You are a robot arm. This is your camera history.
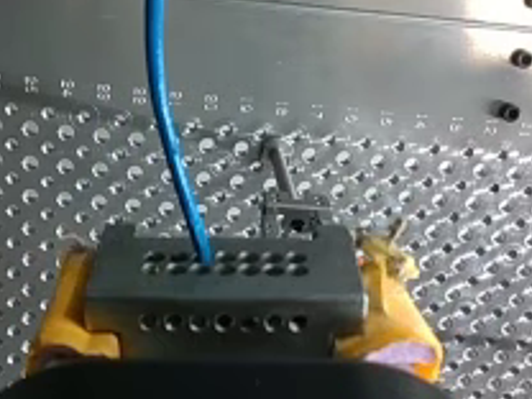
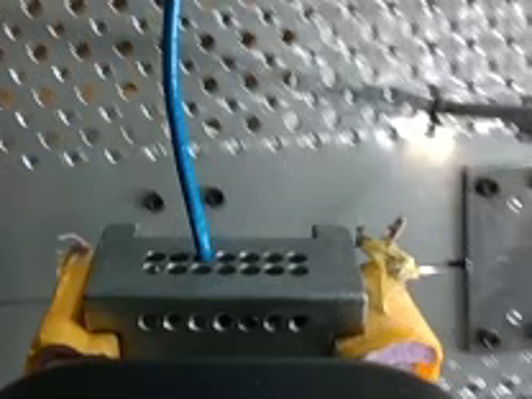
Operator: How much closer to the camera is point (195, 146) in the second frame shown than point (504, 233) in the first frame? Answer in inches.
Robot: 3.5 in
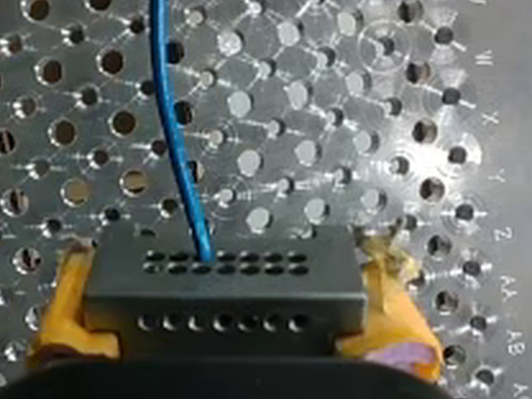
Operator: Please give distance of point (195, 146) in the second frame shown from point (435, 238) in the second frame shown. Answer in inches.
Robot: 5.5 in
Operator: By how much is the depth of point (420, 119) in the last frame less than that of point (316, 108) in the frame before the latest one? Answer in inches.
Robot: 4.9 in
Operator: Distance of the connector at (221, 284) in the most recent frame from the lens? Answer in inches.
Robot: 4.7 in
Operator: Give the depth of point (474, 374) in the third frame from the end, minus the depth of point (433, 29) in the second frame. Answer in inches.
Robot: 4.3 in
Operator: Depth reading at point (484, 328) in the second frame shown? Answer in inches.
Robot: 16.9 in
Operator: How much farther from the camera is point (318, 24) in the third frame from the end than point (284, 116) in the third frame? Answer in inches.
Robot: 6.6 in
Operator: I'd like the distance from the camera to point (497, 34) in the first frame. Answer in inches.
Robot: 17.6 in
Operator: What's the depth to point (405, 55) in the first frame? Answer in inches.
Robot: 17.6 in
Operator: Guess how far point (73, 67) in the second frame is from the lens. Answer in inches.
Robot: 15.1 in
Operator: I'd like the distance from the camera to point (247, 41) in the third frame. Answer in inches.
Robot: 10.5 in
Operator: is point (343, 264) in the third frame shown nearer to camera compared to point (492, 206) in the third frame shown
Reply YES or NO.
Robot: YES
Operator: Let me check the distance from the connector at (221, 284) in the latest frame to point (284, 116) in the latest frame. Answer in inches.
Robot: 6.2 in
